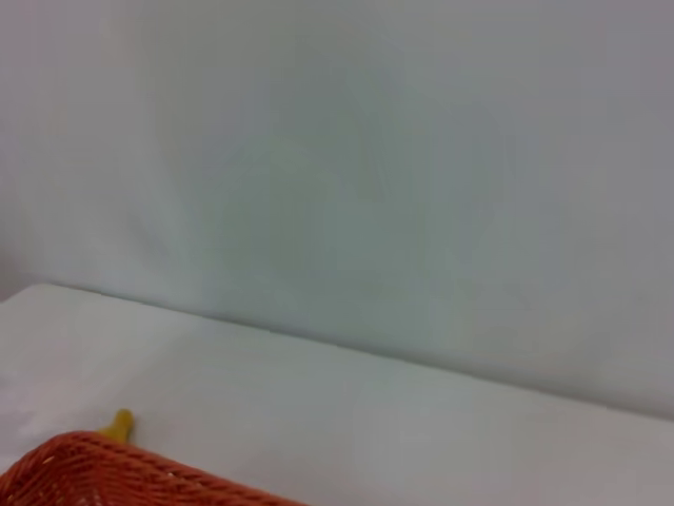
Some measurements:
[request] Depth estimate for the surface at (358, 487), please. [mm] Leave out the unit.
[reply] 458
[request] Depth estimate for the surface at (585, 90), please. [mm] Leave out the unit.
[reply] 381
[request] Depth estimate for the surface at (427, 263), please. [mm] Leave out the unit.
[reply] 511
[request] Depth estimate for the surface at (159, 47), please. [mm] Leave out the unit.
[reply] 495
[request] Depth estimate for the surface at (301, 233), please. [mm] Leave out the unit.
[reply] 552
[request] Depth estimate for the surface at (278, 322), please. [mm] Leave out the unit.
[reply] 638
